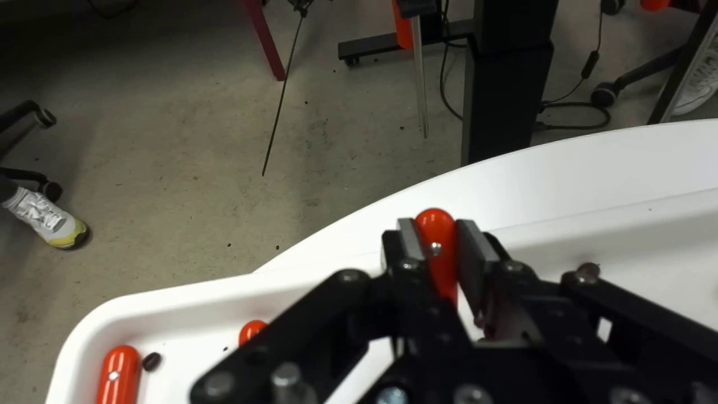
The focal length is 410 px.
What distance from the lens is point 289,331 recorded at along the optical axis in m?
0.10

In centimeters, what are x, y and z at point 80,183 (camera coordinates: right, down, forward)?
(-88.3, -6.0, 131.0)

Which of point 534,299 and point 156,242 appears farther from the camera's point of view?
point 156,242

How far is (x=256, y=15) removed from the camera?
1197 millimetres

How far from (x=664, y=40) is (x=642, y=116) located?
293 mm

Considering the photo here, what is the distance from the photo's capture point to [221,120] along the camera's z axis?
4.378 feet

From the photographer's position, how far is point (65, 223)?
1.16m

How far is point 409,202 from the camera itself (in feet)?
0.81

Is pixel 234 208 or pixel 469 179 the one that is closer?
pixel 469 179

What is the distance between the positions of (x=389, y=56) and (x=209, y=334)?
1257 mm

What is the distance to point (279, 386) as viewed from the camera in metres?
0.09

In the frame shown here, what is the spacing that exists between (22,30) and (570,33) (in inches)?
92.13

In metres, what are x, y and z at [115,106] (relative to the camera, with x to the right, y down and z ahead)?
(-0.867, -0.343, 1.475)

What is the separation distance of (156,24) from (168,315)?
183.7 cm

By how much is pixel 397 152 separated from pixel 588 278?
1.05m

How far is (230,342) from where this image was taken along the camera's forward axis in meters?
0.22

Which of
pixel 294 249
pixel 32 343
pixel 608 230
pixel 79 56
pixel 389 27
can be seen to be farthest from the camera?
pixel 79 56

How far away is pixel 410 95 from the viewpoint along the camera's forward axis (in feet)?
4.11

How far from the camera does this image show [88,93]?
1.54 meters

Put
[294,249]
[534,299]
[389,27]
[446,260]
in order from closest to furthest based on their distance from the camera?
[534,299]
[446,260]
[294,249]
[389,27]

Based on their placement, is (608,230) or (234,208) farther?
(234,208)

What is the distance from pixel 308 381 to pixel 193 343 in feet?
0.51

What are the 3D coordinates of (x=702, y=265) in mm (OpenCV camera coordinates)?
(165, 31, 197)
